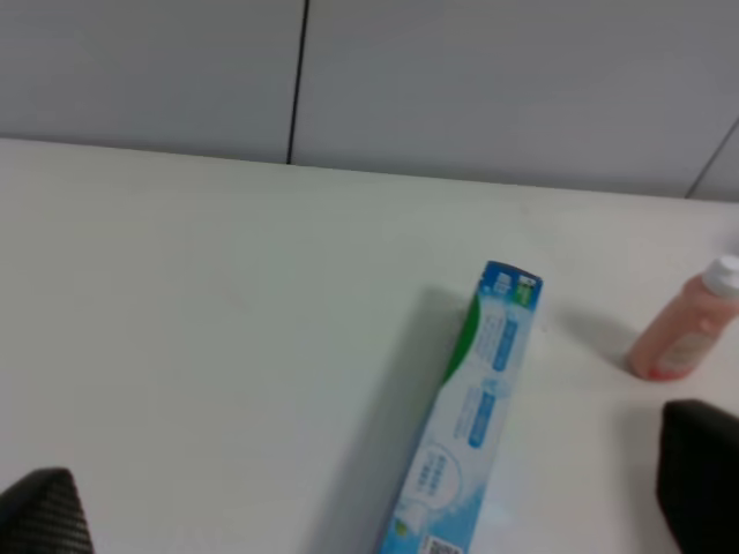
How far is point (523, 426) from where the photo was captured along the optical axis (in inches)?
18.35

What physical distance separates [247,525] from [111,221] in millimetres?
256

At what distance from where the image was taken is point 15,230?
497 mm

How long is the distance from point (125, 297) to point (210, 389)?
0.309 feet

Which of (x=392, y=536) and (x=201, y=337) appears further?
(x=201, y=337)

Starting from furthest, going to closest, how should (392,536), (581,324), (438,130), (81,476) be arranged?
(438,130)
(581,324)
(81,476)
(392,536)

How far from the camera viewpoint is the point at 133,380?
1.428ft

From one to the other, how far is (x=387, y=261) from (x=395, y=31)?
0.582 ft

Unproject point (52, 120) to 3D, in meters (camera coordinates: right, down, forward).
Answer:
(-0.259, -0.128, 0.567)

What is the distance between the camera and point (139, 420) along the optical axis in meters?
0.418

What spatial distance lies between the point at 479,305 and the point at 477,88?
0.742 feet

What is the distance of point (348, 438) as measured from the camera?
438mm

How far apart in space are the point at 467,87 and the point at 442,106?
0.026 metres

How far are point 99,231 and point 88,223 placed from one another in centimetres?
1.2

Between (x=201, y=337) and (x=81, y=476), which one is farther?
(x=201, y=337)

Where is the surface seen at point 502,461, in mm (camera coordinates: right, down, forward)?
(81, 115, 445)

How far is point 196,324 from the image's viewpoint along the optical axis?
0.473 m

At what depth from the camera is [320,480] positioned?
41.5 cm

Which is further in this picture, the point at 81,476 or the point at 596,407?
the point at 596,407

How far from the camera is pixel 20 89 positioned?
0.544 meters

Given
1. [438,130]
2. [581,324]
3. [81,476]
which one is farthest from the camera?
[438,130]

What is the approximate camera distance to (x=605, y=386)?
1.647 feet

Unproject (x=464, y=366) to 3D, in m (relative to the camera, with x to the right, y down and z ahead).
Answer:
(0.053, 0.051, 0.417)
